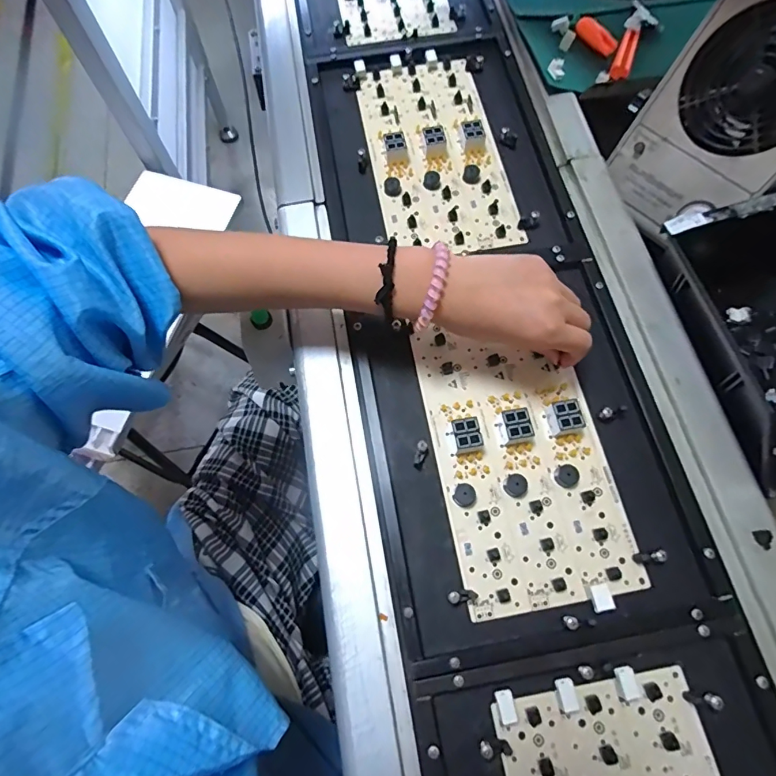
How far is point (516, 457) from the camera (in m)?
0.345
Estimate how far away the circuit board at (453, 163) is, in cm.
46.8
